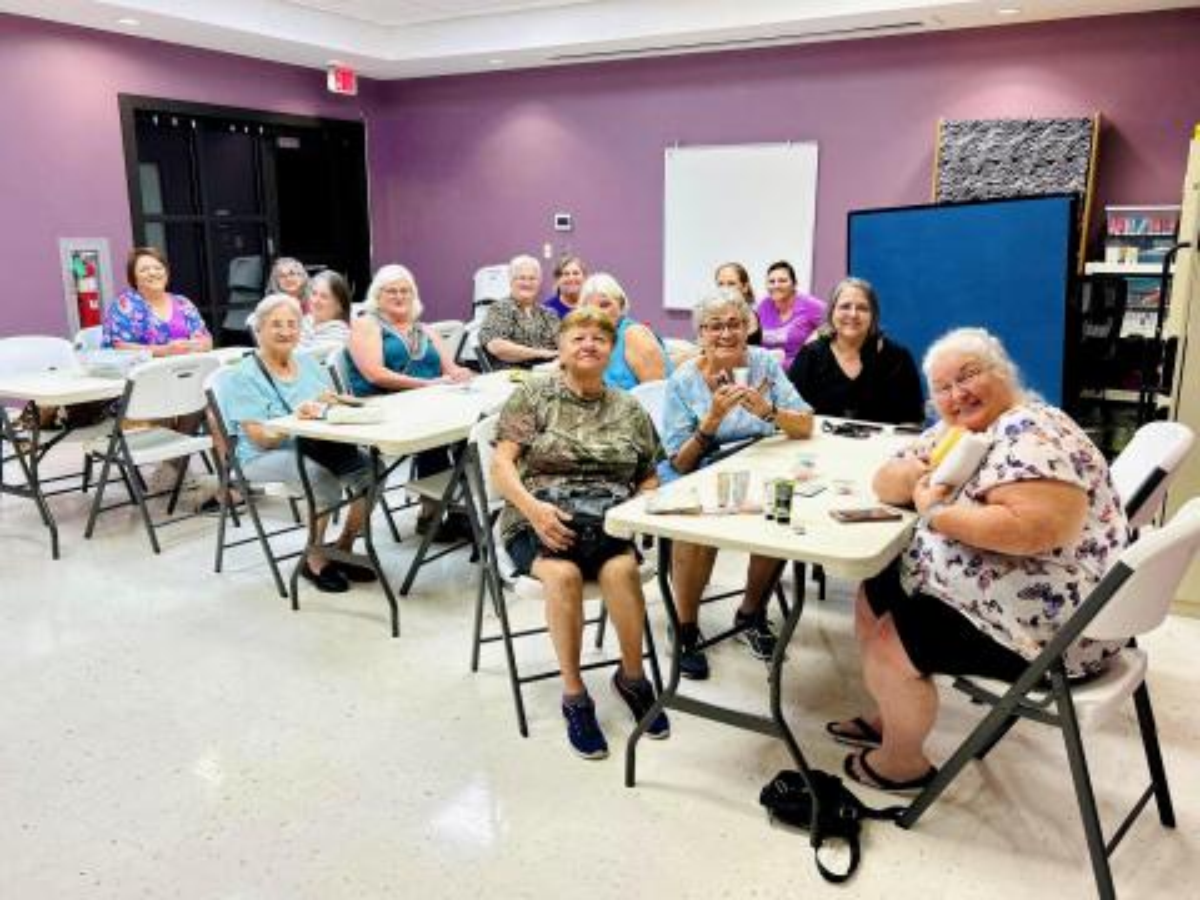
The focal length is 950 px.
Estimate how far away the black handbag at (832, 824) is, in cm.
217.6
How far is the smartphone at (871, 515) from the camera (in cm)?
213.9
